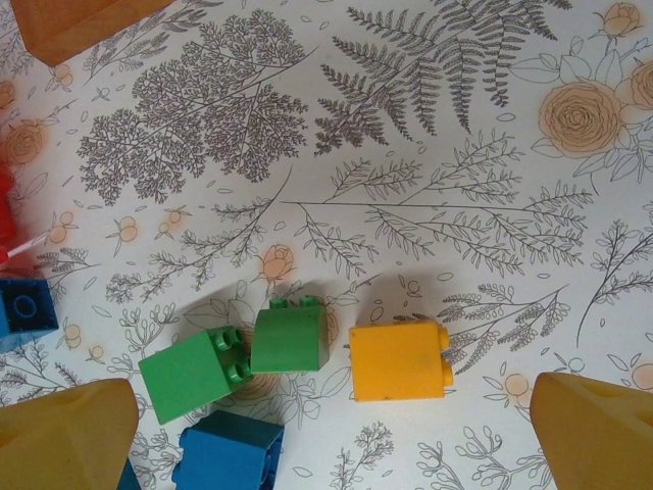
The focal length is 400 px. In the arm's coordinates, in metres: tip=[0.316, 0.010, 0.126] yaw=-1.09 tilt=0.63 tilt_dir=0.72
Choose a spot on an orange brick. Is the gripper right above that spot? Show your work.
Orange brick: pixel (398, 361)
Where the gripper would land: (364, 358)
Offset right in the image ≈ 0.015 m
Offset up in the image ≈ -0.002 m
Image right, in the arm's axes = (cos(yaw), sin(yaw)) = (cos(-1.09), sin(-1.09)) = (0.462, -0.887)
Image up, in the arm's axes = (-sin(yaw), cos(yaw)) = (0.887, 0.462)
Move = offset right * image right + offset up * image up = 0.015 * (0.462, -0.887) + (-0.002) * (0.887, 0.462) = (0.005, -0.014) m
Goal = tip + move = (0.316, 0.010) + (0.005, -0.014) = (0.321, -0.004) m
Length of the move = sqrt(0.005^2 + (-0.014)^2) = 0.015 m
Lined up (within 0.02 m)? 0.015 < 0.02, so yes
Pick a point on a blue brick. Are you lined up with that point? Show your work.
Blue brick: pixel (230, 453)
Where the gripper would land: (364, 358)
Offset right in the image ≈ -0.061 m
Offset up in the image ≈ -0.041 m
Image right, in the arm's axes = (cos(yaw), sin(yaw)) = (cos(-1.09), sin(-1.09)) = (0.462, -0.887)
Image up, in the arm's axes = (-sin(yaw), cos(yaw)) = (0.887, 0.462)
Move = offset right * image right + offset up * image up = -0.061 * (0.462, -0.887) + (-0.041) * (0.887, 0.462) = (-0.065, 0.035) m
Goal = tip + move = (0.316, 0.010) + (-0.065, 0.035) = (0.251, 0.045) m
Length of the move = sqrt((-0.065)^2 + 0.035^2) = 0.074 m
Lined up (within 0.02 m)? 0.074 >= 0.02, so no
